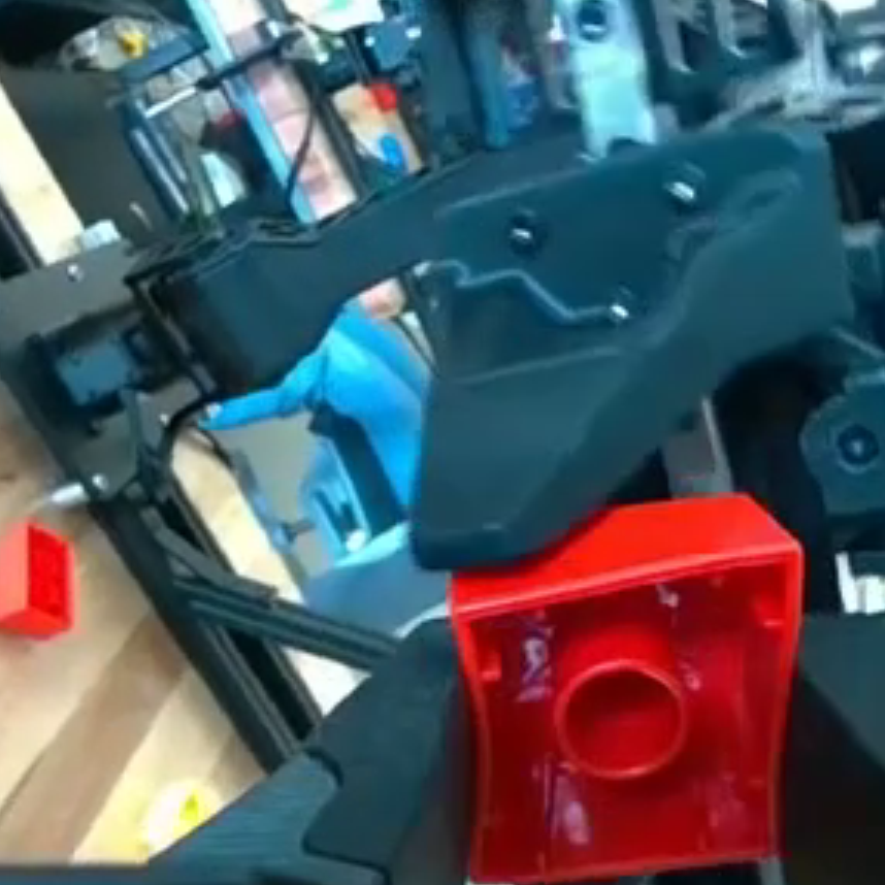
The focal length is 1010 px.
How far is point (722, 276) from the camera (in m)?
0.144
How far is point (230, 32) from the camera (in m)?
1.395
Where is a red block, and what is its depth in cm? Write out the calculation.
Location: (35, 555)
Edge pixels: (30, 524), (30, 635)
Size in pixels = 635 − 524 = 111 px
Real size ≈ 5.4 cm
Distance = focal length × real size ÷ size in pixels = 1010 × 5.4 ÷ 111 = 49.1 cm
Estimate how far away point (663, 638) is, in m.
0.097
